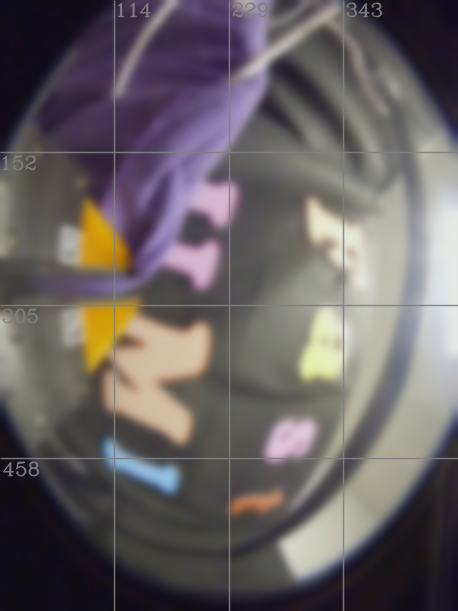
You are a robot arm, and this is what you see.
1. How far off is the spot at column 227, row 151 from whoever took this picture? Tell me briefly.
Estimated at 42.4 cm.
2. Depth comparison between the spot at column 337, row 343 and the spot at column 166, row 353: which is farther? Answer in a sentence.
It's the spot at column 337, row 343.
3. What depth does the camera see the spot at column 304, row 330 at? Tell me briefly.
53.7 cm.
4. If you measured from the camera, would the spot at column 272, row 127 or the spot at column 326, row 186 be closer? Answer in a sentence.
That would be the spot at column 272, row 127.
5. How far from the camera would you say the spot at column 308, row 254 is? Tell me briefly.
Depth: 52.3 cm.
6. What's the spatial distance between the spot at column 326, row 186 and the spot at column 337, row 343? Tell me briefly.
53.4 cm
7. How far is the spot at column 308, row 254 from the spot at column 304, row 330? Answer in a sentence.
I get 21.0 cm.
